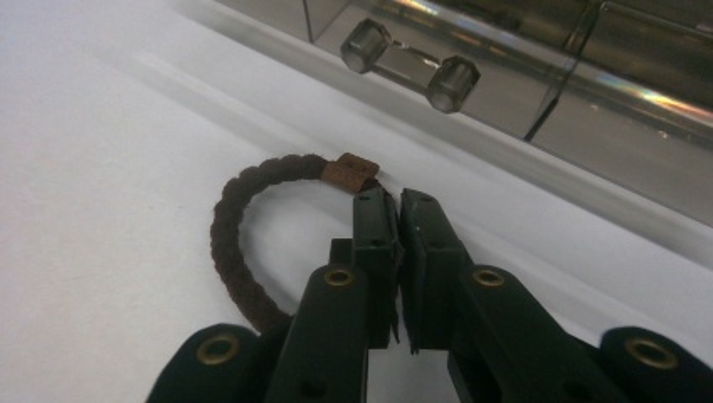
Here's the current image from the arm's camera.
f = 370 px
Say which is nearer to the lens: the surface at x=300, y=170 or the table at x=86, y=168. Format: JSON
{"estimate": "surface at x=300, y=170"}
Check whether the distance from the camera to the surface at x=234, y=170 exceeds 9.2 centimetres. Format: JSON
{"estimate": true}
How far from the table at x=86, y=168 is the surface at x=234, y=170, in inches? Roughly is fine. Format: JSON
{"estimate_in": 2}
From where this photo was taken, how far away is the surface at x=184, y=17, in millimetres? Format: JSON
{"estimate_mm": 172}
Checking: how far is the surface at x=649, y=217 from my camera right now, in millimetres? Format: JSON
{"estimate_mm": 127}
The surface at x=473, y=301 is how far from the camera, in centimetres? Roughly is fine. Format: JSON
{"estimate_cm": 6}
